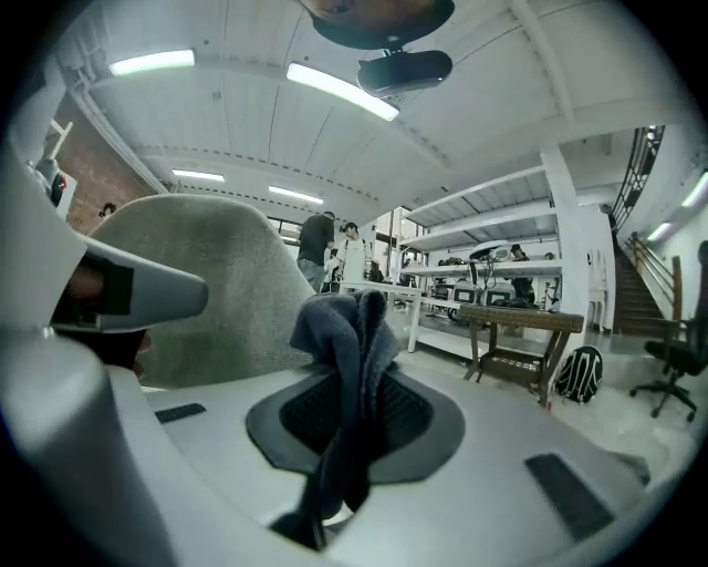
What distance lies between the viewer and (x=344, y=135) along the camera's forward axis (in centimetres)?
209.2

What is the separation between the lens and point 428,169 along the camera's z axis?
2.74 m

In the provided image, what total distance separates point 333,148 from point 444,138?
5.884 feet

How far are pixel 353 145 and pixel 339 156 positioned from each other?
39.3 cm

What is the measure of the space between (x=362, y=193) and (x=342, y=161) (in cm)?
119.5

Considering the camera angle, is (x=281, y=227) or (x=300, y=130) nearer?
(x=300, y=130)

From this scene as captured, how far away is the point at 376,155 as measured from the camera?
99.20 inches

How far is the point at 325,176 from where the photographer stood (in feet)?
10.59

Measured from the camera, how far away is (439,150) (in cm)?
217.6

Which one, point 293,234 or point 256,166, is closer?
point 256,166

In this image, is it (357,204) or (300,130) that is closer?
(300,130)

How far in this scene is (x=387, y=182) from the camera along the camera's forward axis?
3340mm

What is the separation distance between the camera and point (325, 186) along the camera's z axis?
3428 millimetres

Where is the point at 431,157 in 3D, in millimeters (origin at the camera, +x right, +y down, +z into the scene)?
(1154, -1928, 2183)

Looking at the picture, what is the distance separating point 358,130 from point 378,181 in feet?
4.63

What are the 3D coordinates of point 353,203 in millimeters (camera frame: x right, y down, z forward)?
(-159, -2011, 4194)

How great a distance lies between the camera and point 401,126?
5.890 ft
